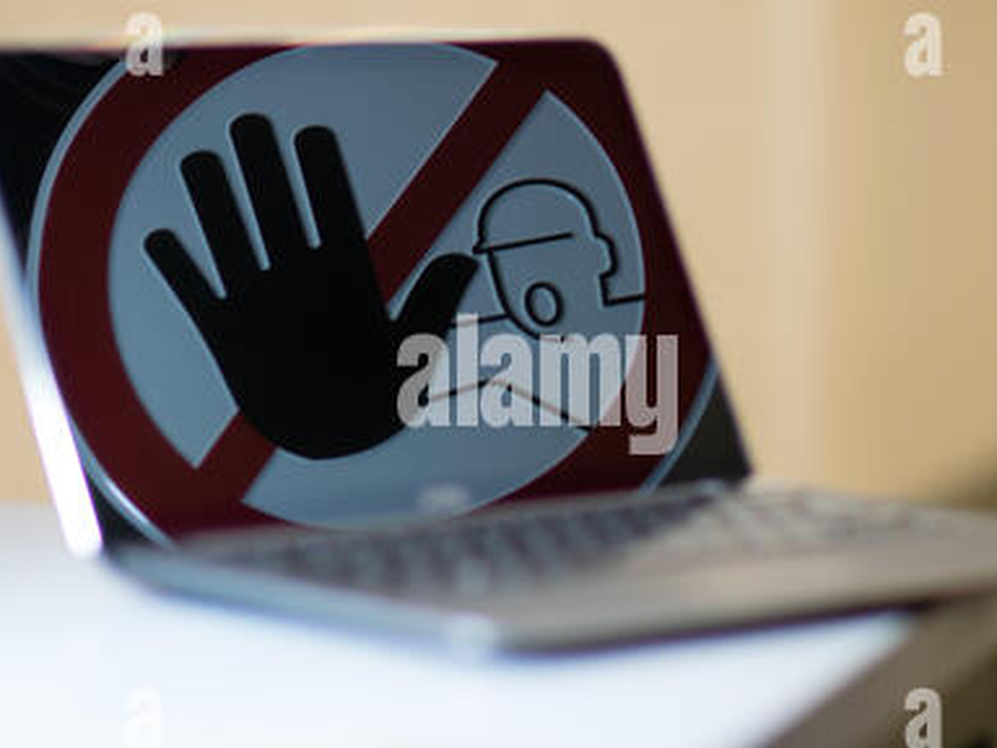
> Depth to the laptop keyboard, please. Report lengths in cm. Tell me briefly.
Approximately 79.2cm.
